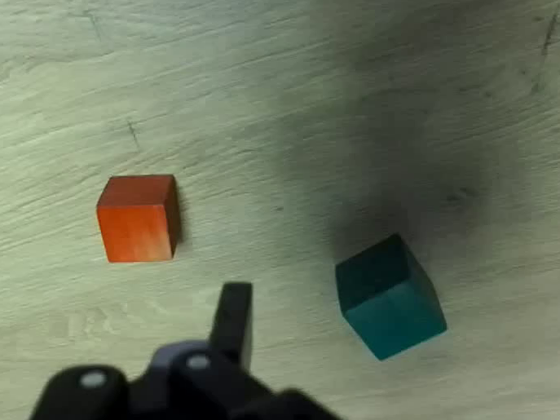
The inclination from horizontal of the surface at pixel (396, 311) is 6°.
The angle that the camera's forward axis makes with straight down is 30°.
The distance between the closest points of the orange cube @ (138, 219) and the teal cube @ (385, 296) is 104mm.
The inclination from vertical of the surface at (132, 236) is 88°.
